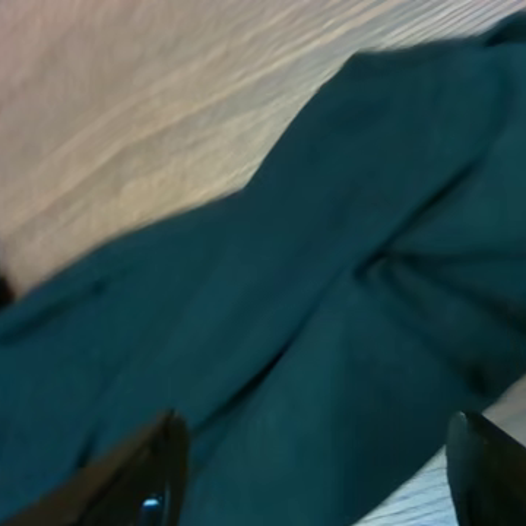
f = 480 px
Give me the side offset to the cloth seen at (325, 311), measured from the fingertips. Reply in plain English.
Answer:
Close to 0.4 cm right.
How far ahead of your fingertips is the cloth, counting only the way the gripper faces? Reply in plain English.
Answer:
11.0 cm more.
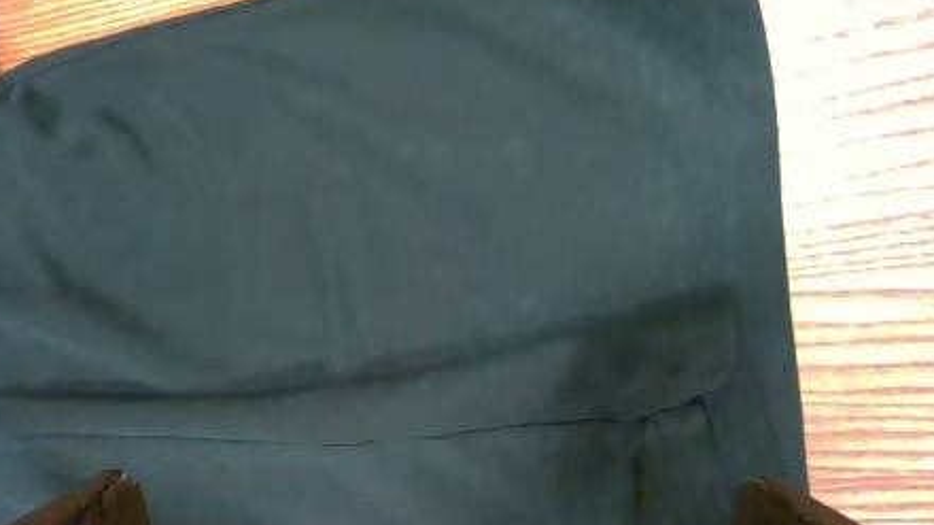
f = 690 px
Give me the side offset to the T-shirt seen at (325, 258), measured from the fingertips. Reply in plain English.
Answer:
Close to 5.2 cm left.
How far ahead of your fingertips is the T-shirt, counting only the way the gripper faces? Reply in plain English.
Answer:
21.7 cm more.
